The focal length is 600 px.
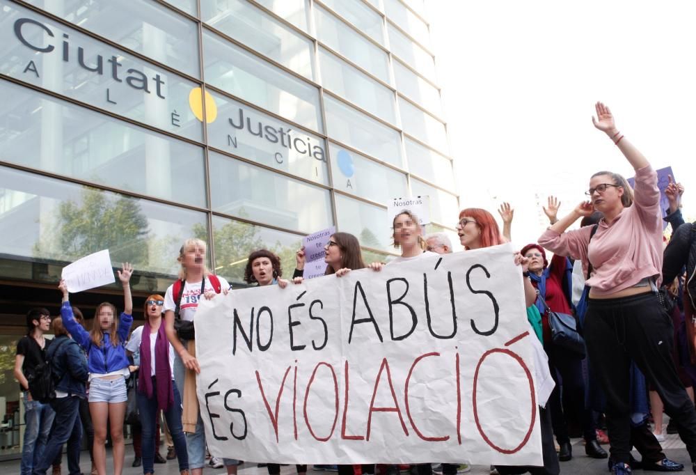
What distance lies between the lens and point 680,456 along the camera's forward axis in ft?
12.8

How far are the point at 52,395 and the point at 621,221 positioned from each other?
451 cm

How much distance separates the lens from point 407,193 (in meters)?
14.7

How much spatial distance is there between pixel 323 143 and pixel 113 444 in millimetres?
8791

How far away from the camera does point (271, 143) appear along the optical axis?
11289 millimetres

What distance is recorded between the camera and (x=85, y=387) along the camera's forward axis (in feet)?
17.5

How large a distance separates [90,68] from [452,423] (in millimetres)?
7725

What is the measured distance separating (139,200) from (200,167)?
145 centimetres

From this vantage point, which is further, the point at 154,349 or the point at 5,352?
the point at 5,352

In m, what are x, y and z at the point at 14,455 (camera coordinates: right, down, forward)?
(-4.82, 3.15, 8.66)

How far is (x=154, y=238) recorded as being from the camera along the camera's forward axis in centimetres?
872

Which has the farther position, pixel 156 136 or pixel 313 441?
pixel 156 136

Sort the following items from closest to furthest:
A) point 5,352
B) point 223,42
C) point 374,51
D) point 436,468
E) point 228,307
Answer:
1. point 228,307
2. point 436,468
3. point 5,352
4. point 223,42
5. point 374,51

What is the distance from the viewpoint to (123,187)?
8508 millimetres

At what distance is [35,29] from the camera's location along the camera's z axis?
26.2 feet

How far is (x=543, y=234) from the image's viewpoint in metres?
3.90

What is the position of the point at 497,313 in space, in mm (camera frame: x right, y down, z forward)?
(757, 381, 3027)

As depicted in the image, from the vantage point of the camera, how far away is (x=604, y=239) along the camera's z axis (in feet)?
11.5

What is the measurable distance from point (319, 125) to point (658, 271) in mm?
9964

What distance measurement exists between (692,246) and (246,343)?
2875 millimetres

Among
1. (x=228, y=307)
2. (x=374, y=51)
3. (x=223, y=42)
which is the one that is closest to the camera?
(x=228, y=307)

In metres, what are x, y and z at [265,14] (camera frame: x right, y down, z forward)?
(-1.70, -4.61, 12.39)

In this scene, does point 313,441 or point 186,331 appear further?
point 186,331
